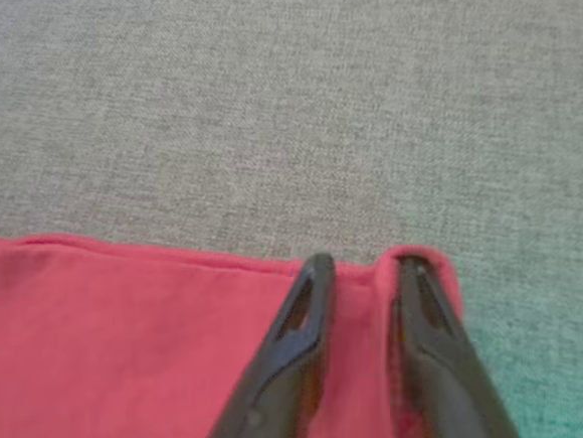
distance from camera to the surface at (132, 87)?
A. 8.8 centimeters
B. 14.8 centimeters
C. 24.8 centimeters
B.
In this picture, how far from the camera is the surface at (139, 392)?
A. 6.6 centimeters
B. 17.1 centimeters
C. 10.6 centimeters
C.
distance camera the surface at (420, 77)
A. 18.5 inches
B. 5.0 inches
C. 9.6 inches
B.
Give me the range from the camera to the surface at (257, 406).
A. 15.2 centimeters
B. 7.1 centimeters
B.
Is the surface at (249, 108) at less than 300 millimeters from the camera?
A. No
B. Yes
B.
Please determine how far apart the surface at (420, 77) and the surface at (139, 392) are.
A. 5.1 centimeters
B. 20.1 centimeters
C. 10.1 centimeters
C.
